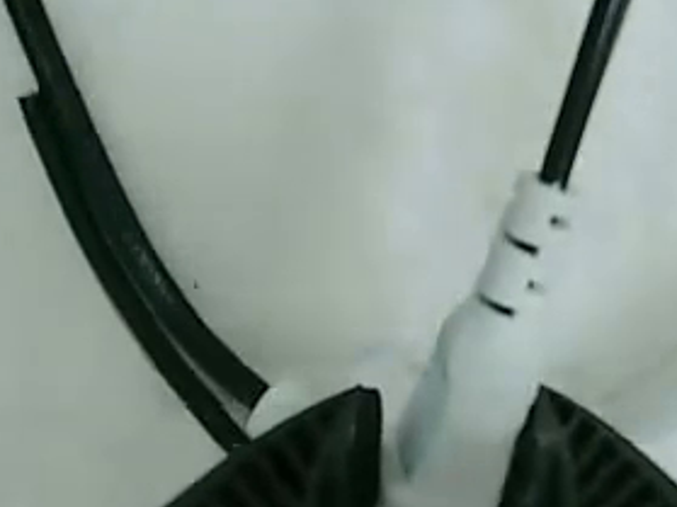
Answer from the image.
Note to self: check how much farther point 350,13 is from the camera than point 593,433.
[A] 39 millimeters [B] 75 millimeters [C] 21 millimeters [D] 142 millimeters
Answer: A
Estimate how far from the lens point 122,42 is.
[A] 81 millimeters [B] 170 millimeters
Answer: B
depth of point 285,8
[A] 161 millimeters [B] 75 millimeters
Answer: A
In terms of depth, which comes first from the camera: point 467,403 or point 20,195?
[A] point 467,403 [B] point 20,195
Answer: A
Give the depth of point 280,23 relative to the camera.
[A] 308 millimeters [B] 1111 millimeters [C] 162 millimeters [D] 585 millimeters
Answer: C
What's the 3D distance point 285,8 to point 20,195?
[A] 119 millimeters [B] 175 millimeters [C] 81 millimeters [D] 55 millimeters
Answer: D
